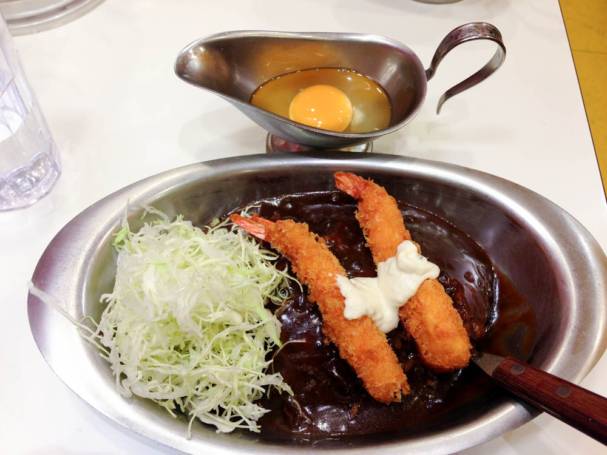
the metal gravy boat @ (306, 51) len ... 0.185 m
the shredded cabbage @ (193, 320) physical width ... 0.092 m
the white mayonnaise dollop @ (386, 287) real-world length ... 0.048 m
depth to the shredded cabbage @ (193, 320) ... 0.277 m
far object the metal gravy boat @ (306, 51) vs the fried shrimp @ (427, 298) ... the metal gravy boat
